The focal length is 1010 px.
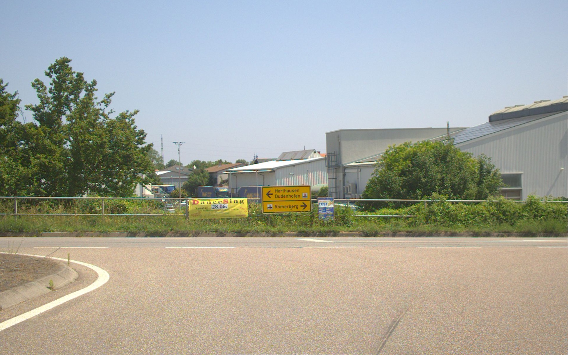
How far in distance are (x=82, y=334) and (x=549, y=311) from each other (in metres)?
5.11

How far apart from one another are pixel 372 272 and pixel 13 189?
935 inches

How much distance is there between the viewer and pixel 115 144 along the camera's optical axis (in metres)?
37.8

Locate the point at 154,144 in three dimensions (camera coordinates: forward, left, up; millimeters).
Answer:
(40819, 5133, 1175)

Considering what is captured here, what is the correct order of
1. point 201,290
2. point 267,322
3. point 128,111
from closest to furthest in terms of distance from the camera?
point 267,322
point 201,290
point 128,111

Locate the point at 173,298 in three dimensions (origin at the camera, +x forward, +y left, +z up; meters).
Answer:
(12.43, 1.33, -1.51)

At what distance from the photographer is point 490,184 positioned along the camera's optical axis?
163 feet

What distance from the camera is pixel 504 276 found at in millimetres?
15601

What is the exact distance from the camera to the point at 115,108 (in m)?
41.0

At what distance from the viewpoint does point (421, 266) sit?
686 inches

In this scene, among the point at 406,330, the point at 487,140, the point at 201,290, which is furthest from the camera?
the point at 487,140

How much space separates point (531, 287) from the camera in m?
13.9

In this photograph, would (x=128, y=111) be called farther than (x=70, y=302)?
Yes

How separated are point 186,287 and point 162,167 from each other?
28.6 meters

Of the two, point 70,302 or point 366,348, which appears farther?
point 70,302

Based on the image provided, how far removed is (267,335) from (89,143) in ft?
95.8

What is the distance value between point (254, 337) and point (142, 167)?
30.7 meters

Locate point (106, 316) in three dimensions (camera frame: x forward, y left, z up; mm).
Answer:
(10747, 1863, -1498)

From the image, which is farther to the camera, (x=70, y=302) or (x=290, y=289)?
(x=290, y=289)

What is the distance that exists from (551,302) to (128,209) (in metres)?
27.3

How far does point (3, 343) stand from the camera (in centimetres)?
897

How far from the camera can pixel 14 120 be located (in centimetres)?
3865

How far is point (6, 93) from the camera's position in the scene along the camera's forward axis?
39492 mm
